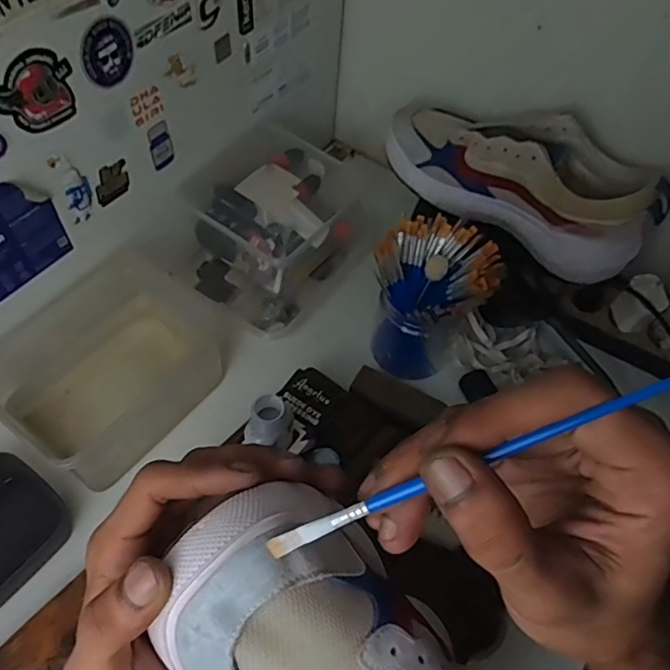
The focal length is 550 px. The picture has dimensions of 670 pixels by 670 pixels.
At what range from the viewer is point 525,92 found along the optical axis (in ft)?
2.18

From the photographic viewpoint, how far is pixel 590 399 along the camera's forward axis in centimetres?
16.8

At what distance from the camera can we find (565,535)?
0.605ft

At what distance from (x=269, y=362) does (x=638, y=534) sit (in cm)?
48.8

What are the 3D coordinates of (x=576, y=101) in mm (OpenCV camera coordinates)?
(257, -246, 657)

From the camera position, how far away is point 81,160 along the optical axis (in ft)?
1.66

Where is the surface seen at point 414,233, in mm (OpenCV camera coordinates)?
(75, -95, 565)

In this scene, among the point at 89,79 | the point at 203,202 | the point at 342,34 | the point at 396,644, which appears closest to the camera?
the point at 396,644

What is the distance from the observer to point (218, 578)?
0.18 m

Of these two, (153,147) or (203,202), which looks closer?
(153,147)

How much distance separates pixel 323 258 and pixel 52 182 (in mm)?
294

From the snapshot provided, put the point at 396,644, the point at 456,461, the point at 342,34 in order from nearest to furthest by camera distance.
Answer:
1. the point at 456,461
2. the point at 396,644
3. the point at 342,34

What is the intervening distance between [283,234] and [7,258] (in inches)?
10.96

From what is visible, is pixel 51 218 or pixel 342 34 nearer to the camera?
pixel 51 218

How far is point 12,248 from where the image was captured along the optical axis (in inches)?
19.29

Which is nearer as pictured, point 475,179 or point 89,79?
point 89,79

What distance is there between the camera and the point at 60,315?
0.56 metres

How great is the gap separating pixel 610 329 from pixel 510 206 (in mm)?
178

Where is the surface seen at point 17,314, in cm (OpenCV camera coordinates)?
(-31.1, -1.9, 52.9)

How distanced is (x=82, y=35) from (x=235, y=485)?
0.41m

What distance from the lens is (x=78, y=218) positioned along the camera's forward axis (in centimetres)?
53.1

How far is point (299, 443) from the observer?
48.7cm

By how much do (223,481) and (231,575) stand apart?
0.130 feet
